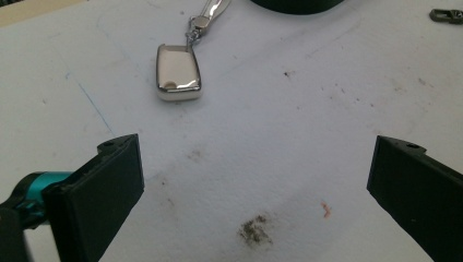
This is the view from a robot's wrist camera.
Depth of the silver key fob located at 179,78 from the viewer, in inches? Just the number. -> 8.7
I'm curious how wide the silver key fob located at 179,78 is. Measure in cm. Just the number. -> 3.8
